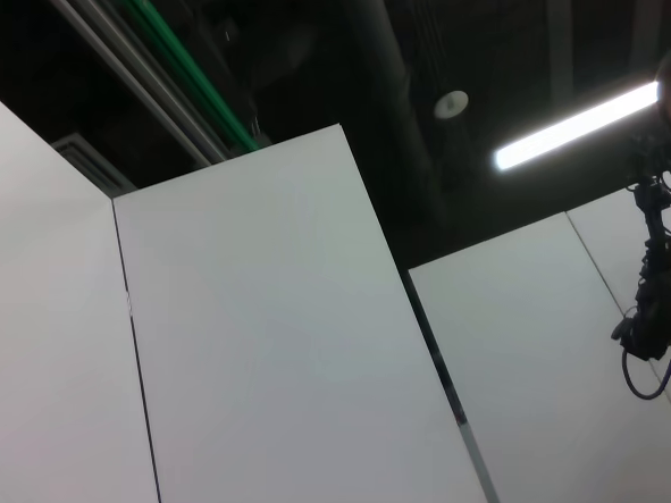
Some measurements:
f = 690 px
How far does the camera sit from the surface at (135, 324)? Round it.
I'd say 102 cm.

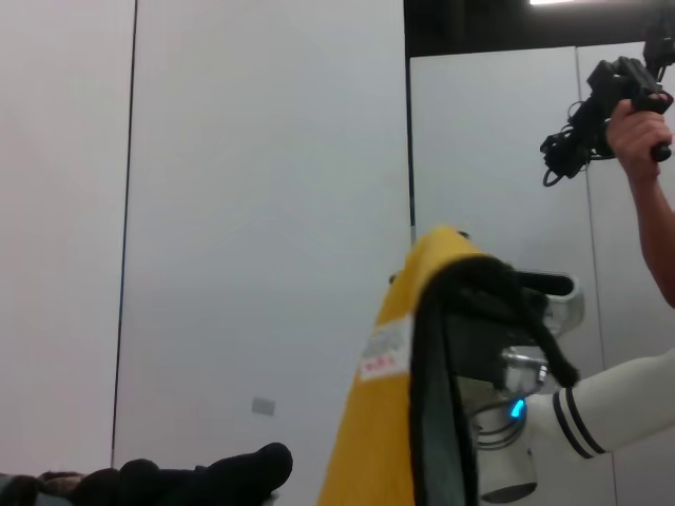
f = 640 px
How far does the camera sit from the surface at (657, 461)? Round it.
I'd say 138 cm.

